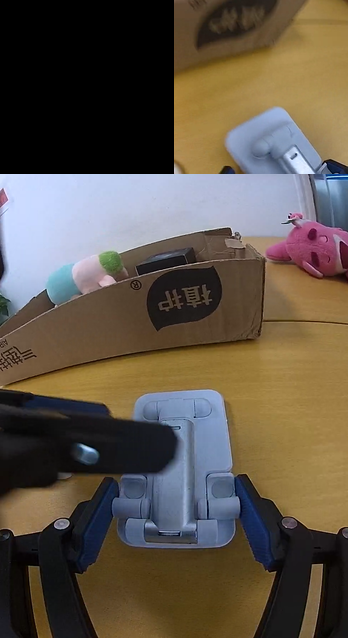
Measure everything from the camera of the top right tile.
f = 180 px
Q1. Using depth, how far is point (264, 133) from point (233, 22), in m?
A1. Estimated: 0.091 m.

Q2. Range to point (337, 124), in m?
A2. About 0.183 m.

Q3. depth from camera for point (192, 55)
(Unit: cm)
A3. Roughly 14.8 cm from the viewpoint.

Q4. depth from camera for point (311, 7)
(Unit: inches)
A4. The depth is 11.9 in.

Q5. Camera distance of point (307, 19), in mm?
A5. Around 272 mm.

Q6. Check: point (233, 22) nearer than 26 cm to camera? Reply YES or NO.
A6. YES

